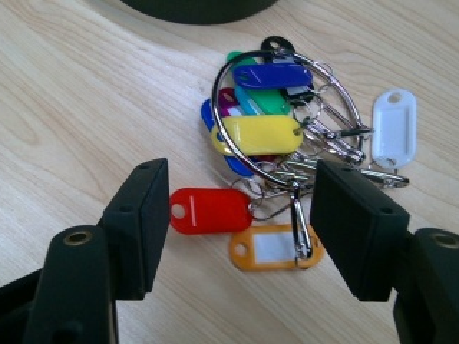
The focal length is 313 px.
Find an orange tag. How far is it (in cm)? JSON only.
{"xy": [276, 248], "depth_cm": 15.7}
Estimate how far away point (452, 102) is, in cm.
19.3
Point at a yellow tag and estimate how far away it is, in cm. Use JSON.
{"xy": [260, 134], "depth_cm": 15.8}
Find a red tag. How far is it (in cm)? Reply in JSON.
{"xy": [211, 209], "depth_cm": 14.7}
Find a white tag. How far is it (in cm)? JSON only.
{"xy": [393, 125], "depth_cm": 17.4}
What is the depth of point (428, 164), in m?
0.181
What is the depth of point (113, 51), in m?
0.178
